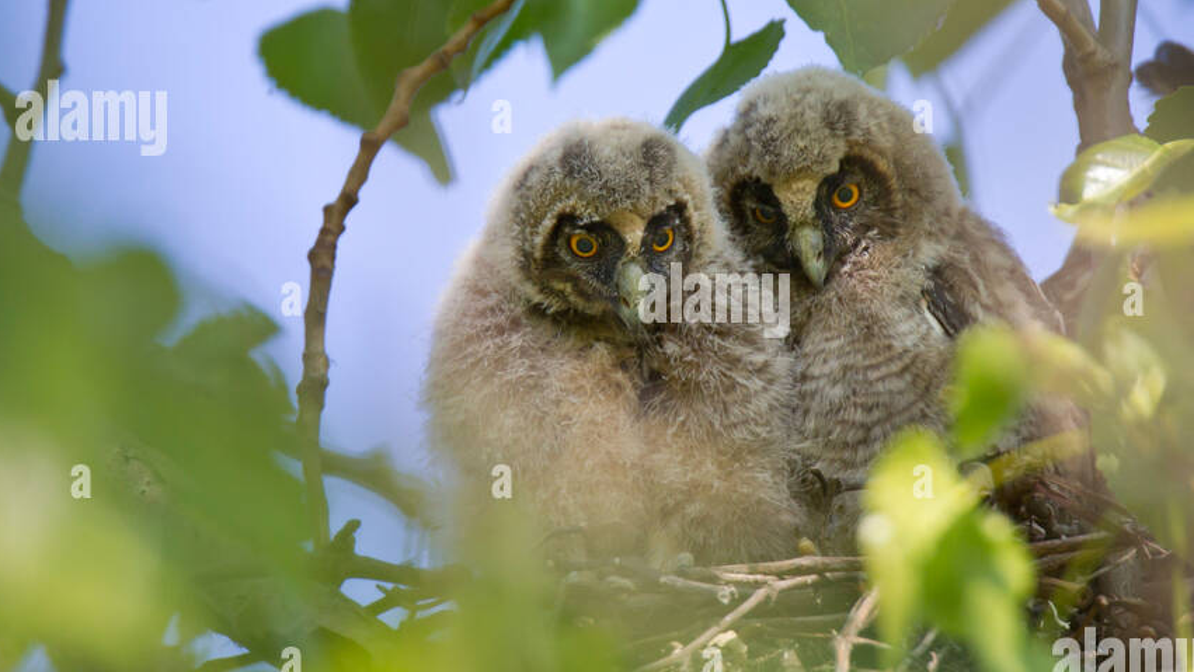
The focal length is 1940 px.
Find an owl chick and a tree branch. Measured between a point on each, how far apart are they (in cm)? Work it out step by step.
Owl chick: pixel (866, 261), depth ≈ 79.3 cm
Tree branch: pixel (357, 180), depth ≈ 64.3 cm
Difference in the image plane ≈ 18.1 cm
Depth difference = 79.3 - 64.3 = 15.0 cm
Total distance = sqrt(difference in the image plane^2 + depth difference^2) = sqrt(18.1^2 + 15.0^2) = 23.5 cm
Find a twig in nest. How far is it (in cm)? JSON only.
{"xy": [713, 630], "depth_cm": 61.5}
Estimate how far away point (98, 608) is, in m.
0.280
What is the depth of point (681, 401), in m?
0.763
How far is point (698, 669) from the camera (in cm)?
62.4
